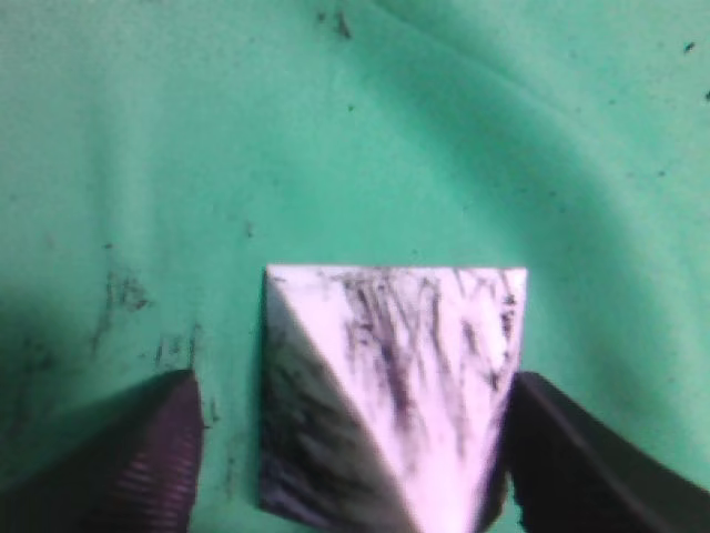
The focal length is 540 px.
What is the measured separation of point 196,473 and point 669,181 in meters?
0.12

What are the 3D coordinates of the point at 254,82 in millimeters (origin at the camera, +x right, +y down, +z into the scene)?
(-21, -34, 112)

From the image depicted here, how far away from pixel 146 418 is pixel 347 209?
0.06 metres

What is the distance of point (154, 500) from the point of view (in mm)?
91

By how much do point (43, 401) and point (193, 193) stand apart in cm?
5.5

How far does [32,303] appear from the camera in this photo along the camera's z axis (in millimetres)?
115

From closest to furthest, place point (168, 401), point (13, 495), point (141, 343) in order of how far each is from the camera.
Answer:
point (13, 495)
point (168, 401)
point (141, 343)

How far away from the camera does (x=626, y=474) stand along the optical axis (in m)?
0.08

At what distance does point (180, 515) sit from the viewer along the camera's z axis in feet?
0.34

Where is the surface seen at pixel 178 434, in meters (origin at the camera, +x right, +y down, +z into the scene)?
(-0.032, 0.034, 0.099)

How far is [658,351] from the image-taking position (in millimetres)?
128

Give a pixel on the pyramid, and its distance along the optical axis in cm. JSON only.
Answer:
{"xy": [412, 368], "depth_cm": 10.4}

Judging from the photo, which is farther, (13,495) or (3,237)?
(3,237)

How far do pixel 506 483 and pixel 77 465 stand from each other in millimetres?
83

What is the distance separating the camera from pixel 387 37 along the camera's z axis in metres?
0.11

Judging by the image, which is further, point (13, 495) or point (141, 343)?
point (141, 343)

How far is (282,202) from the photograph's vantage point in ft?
0.38

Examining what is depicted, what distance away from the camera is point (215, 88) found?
11.2 centimetres
